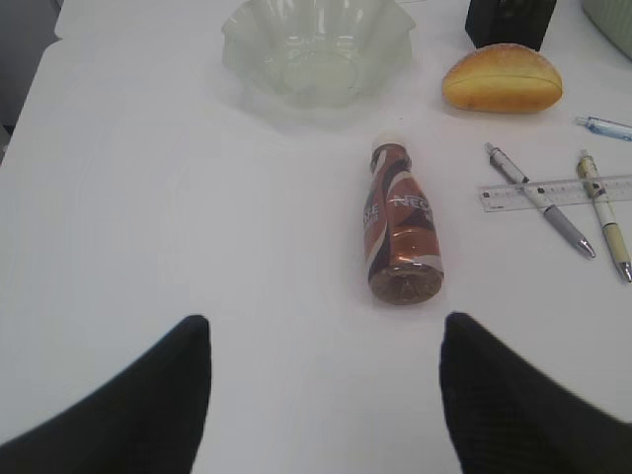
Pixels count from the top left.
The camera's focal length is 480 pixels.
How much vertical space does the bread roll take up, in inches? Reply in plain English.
In this pose, the height of the bread roll is 2.4 inches.
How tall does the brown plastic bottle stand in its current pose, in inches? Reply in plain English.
As it sits, the brown plastic bottle is 2.2 inches tall.
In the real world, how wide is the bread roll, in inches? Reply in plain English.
A gripper closing on the bread roll needs an opening of about 2.6 inches.
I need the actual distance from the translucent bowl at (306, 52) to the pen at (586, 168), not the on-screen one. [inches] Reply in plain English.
A string stretched from the translucent bowl at (306, 52) to the pen at (586, 168) would measure 13.6 inches.
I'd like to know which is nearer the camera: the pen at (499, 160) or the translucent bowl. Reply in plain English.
Of the pen at (499, 160) and the translucent bowl, the lower depth value goes to the pen.
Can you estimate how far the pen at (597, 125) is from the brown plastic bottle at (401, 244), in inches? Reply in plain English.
Straight-line distance, the brown plastic bottle at (401, 244) to the pen at (597, 125): 11.4 inches.
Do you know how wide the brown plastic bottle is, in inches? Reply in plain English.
The width across the brown plastic bottle works out to 2.1 inches.
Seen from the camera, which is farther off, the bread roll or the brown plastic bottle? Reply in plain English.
From the camera's viewpoint, the farther of the bread roll and the brown plastic bottle is the bread roll.
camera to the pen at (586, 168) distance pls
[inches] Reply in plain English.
The camera is separated from the pen at (586, 168) by 18.2 inches.
